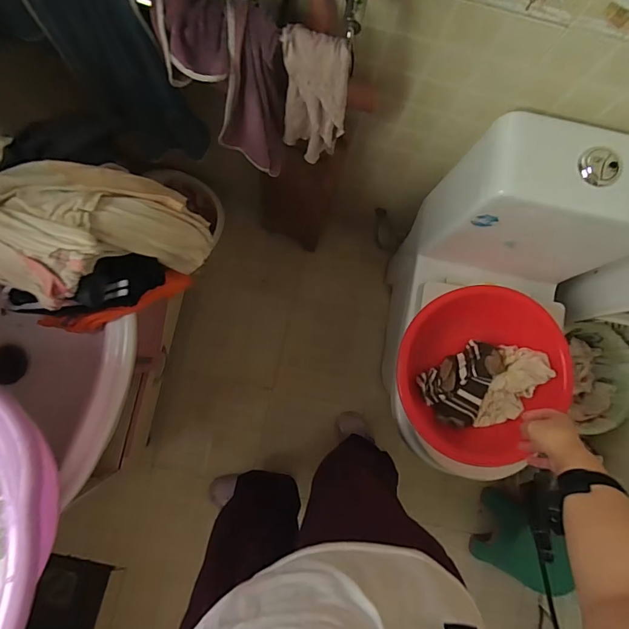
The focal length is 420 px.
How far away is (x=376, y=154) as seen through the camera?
3.092ft

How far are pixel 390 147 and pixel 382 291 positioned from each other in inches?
18.28

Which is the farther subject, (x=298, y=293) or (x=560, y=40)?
(x=298, y=293)

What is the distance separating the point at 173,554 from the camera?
3.926 ft

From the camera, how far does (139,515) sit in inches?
46.40

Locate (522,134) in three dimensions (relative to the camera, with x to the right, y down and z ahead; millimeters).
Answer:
(326, -282, 658)

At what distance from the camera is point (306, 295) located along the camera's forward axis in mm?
1267

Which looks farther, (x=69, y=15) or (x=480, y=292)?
(x=480, y=292)

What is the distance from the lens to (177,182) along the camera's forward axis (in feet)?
3.95

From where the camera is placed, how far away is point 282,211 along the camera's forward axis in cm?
121.2

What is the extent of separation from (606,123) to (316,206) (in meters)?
0.68

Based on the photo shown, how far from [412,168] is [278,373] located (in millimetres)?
689

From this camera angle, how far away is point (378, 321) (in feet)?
4.14

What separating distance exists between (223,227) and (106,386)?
0.77 m

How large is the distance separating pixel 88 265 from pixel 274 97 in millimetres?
376

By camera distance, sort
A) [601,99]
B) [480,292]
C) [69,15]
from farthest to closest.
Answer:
1. [480,292]
2. [601,99]
3. [69,15]

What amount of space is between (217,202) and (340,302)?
1.507 ft

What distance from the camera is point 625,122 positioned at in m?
0.68

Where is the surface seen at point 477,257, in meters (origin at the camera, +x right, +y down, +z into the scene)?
(0.354, -0.124, 0.909)

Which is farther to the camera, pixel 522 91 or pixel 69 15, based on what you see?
pixel 522 91

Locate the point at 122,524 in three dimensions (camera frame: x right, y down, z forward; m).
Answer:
(-0.535, 0.585, 1.169)

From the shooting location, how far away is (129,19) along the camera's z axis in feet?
1.85

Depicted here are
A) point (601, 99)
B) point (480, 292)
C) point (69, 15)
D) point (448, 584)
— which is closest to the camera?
point (448, 584)
